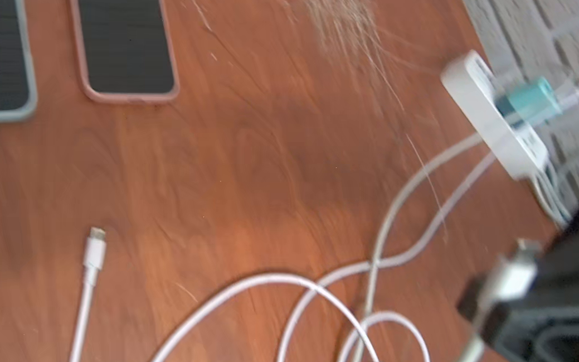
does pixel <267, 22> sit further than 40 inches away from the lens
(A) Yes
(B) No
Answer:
(B)
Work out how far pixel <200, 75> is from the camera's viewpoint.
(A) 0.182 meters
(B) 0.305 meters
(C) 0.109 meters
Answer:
(B)
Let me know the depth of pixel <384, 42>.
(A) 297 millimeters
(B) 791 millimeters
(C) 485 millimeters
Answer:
(C)
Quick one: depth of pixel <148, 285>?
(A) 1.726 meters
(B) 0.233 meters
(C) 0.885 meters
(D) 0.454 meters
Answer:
(B)
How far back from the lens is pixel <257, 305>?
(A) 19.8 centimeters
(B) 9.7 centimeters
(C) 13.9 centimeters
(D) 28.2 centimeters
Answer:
(D)
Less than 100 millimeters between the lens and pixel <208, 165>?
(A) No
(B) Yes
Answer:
(A)
